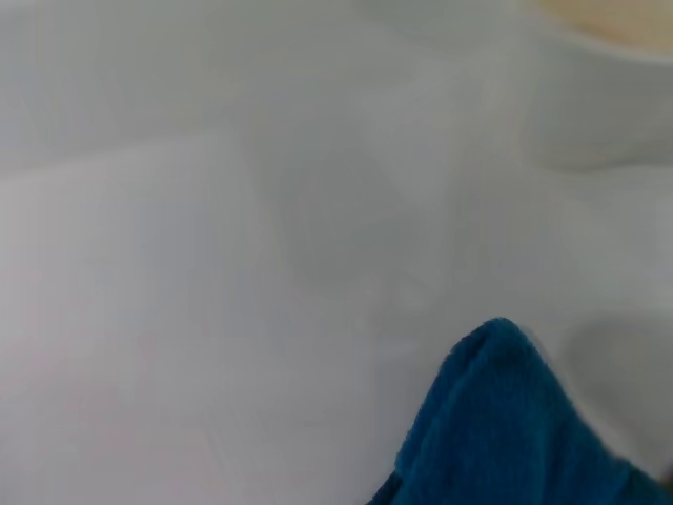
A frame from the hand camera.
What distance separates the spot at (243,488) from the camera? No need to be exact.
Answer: about 23 cm
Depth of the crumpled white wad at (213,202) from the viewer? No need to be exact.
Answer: can't see any crumpled white wad
